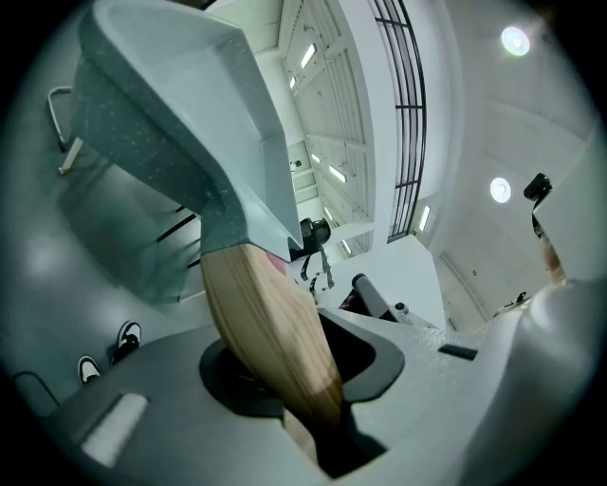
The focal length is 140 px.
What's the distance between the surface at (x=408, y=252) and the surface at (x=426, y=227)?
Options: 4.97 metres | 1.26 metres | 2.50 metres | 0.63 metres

2.50 metres

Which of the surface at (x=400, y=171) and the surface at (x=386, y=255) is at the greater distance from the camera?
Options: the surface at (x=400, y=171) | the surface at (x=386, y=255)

the surface at (x=386, y=255)

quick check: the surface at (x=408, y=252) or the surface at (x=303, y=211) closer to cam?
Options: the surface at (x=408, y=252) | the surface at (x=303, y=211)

the surface at (x=408, y=252)

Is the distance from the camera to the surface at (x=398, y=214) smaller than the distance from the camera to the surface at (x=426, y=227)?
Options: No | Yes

Yes

